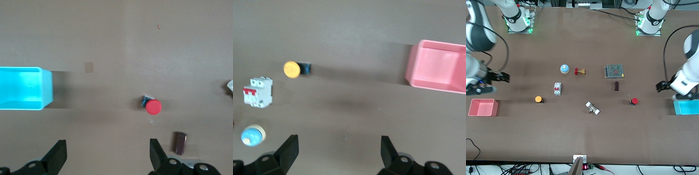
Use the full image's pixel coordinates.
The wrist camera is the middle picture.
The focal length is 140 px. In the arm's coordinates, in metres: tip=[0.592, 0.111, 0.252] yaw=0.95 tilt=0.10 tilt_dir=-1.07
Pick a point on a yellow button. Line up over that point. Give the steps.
Yellow button: pixel (292, 69)
Going straight down, the gripper lands at: (349, 90)
Offset right in the image ≈ -0.131 m
Offset up in the image ≈ 0.070 m
Image right, in the arm's axes = (cos(yaw), sin(yaw)) = (cos(0.95), sin(0.95)) = (0.582, 0.813)
Image up, in the arm's axes = (-sin(yaw), cos(yaw)) = (-0.813, 0.582)
Move = offset right × image right + offset up × image up = -0.131 × (0.582, 0.813) + 0.070 × (-0.813, 0.582) = (-0.133, -0.066) m
New position = tip + move = (0.592, 0.111) + (-0.133, -0.066) = (0.459, 0.045) m
Distance to move = √((-0.133)² + (-0.066)²) = 0.148 m
Lined up already (within 0.02 m)? 0.148 ≥ 0.02, so no
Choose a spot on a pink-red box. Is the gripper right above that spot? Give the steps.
Pink-red box: pixel (437, 67)
Going straight down, the gripper lands at: (349, 90)
Offset right in the image ≈ 0.249 m
Offset up in the image ≈ 0.065 m
Image right, in the arm's axes = (cos(yaw), sin(yaw)) = (cos(0.95), sin(0.95)) = (0.582, 0.813)
Image up, in the arm's axes = (-sin(yaw), cos(yaw)) = (-0.813, 0.582)
Move = offset right × image right + offset up × image up = 0.249 × (0.582, 0.813) + 0.065 × (-0.813, 0.582) = (0.092, 0.240) m
New position = tip + move = (0.592, 0.111) + (0.092, 0.240) = (0.684, 0.351) m
Distance to move = √(0.092² + 0.240²) = 0.257 m
Lined up (within 0.02 m)? 0.257 ≥ 0.02, so no
